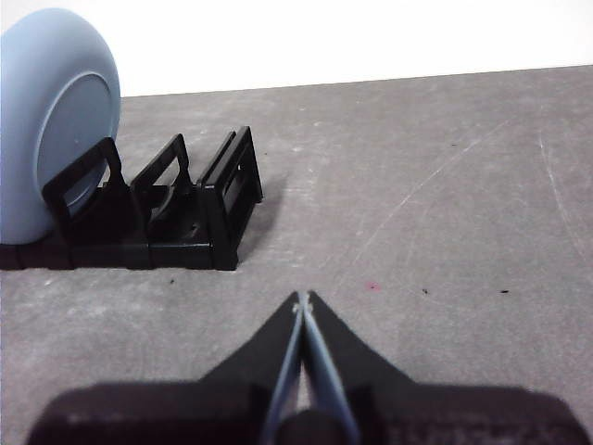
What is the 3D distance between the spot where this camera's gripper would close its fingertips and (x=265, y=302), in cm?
17.6

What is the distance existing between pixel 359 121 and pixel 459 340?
381 mm

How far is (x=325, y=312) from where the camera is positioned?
113mm

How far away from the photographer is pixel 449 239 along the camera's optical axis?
1.111 ft

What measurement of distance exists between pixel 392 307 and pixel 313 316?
0.622ft

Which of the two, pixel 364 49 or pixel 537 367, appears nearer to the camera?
pixel 537 367

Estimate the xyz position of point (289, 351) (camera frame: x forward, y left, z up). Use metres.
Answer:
(0.094, 0.003, -0.029)

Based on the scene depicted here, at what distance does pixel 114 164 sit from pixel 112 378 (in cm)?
22.8

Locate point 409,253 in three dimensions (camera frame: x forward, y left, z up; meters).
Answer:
(0.331, -0.083, -0.026)

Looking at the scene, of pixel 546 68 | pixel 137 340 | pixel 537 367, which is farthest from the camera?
pixel 546 68

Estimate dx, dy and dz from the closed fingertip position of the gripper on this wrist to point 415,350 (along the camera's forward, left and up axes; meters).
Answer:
(0.121, -0.068, -0.053)

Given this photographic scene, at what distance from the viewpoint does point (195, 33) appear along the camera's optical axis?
0.727 metres

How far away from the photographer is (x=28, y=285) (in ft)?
1.147

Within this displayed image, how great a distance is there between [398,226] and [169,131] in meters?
0.408

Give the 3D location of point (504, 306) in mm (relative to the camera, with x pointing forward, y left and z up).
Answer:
(276, -132, -56)

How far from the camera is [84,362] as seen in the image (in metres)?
0.274

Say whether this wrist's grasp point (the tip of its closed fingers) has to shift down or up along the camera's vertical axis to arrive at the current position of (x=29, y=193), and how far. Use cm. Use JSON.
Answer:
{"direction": "up", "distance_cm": 4.7}

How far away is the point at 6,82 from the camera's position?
0.865ft

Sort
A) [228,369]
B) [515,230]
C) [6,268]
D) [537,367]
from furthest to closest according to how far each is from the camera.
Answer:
[6,268] > [515,230] > [537,367] > [228,369]

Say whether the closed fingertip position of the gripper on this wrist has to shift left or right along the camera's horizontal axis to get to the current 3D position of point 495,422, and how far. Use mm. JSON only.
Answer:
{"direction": "right", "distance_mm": 24}

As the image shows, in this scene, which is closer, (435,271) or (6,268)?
(435,271)

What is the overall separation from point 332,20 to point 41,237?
549mm

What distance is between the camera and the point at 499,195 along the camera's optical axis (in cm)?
38.5

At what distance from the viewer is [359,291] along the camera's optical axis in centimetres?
30.2

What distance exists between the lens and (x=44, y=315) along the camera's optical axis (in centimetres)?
31.5

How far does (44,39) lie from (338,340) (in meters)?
0.303
